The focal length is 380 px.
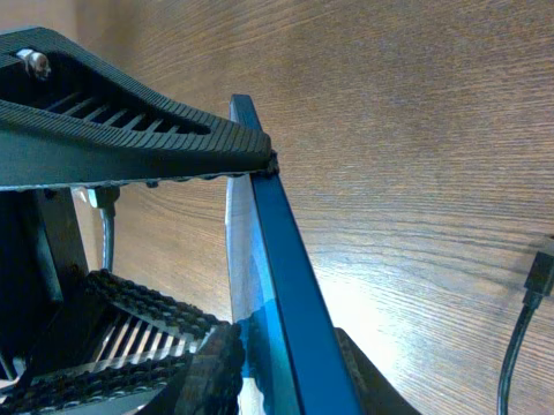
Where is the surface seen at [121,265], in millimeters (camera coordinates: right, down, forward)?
(-272, 102, 659)

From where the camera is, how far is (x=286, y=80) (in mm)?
293

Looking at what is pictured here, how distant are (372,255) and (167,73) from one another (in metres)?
0.343

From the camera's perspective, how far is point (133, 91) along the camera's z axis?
0.102 meters

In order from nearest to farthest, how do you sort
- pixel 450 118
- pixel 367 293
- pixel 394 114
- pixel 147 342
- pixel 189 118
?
pixel 189 118, pixel 147 342, pixel 450 118, pixel 394 114, pixel 367 293

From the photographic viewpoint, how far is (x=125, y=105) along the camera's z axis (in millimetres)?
103

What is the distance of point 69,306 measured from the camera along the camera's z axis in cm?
14.6

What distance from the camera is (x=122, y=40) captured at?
556mm

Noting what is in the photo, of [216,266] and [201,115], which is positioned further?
[216,266]

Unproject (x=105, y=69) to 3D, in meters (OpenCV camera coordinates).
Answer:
(-0.048, -0.038, 0.104)

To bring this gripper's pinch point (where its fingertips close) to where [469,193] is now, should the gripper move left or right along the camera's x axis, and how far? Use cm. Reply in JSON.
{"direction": "right", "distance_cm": 10.0}

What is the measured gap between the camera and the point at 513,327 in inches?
7.26

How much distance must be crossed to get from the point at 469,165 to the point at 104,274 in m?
0.185

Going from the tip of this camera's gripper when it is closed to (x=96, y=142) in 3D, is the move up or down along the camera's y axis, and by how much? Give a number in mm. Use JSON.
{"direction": "up", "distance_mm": 48}

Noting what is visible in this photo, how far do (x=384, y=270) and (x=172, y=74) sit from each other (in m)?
0.342

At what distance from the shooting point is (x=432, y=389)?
0.730ft

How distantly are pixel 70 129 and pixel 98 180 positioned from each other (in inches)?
0.46

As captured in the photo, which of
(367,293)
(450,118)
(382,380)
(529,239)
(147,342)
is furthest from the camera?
(367,293)

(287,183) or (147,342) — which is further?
(287,183)

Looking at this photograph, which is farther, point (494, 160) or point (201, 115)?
point (494, 160)

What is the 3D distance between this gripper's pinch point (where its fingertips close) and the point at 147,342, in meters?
0.070

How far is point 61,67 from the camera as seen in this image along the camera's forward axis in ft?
0.329

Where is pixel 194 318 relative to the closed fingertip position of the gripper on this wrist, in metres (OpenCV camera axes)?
(-0.033, 0.009, 0.051)

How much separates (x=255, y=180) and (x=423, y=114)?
14.9 centimetres

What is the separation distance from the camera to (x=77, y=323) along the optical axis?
0.463 feet

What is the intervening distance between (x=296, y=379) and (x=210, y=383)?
0.059ft

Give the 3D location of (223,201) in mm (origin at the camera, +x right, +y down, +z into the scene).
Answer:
(-54, -6, 381)
